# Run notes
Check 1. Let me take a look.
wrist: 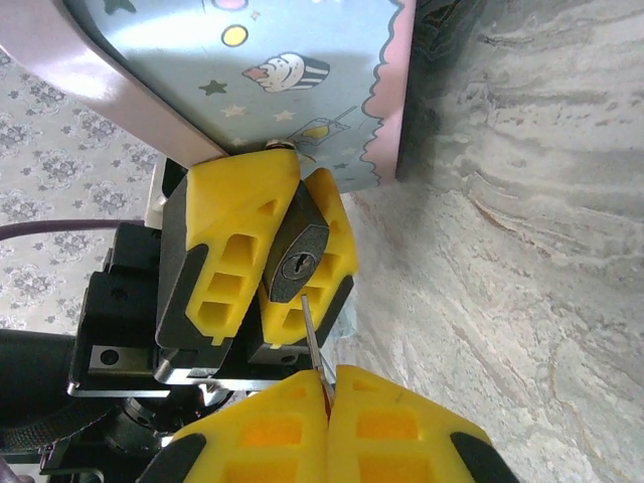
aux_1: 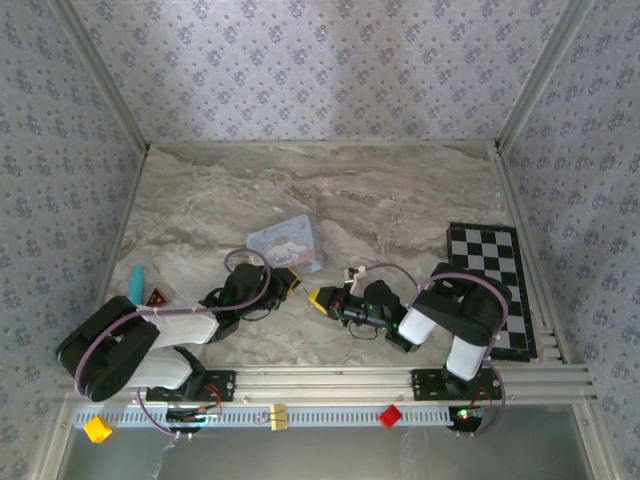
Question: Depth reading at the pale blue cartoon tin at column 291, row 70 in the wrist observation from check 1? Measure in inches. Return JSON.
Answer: {"answer_in": 3.7}

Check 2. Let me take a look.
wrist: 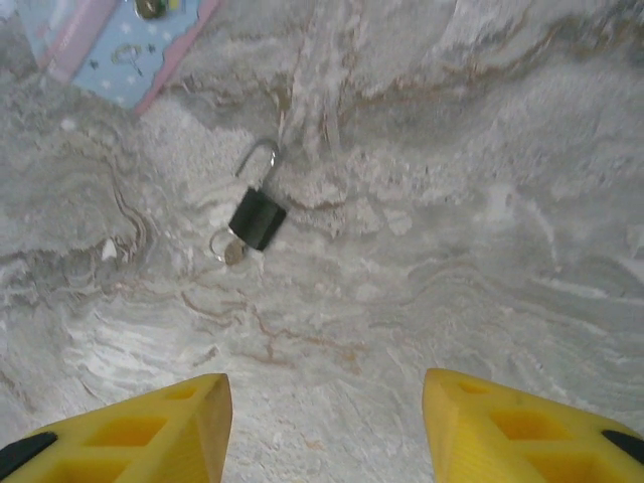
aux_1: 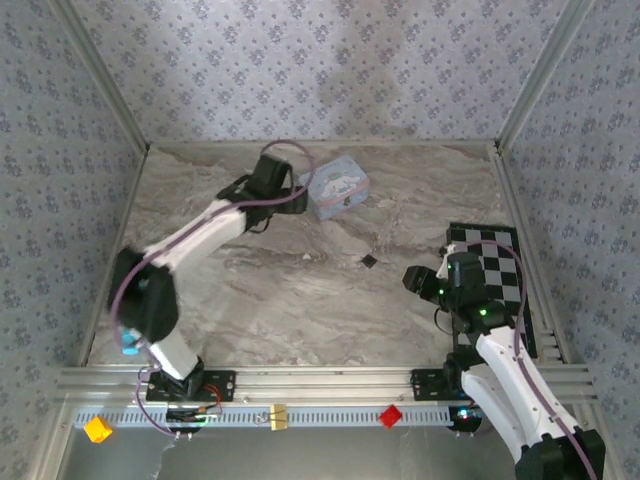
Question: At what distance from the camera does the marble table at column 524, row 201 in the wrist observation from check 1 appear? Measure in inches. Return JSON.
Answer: {"answer_in": 4.7}

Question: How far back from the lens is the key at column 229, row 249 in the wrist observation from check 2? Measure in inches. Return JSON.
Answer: {"answer_in": 9.9}

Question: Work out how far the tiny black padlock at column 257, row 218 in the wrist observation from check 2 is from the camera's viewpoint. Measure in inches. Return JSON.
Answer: {"answer_in": 9.0}

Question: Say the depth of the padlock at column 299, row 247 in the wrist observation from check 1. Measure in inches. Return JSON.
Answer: {"answer_in": 4.6}

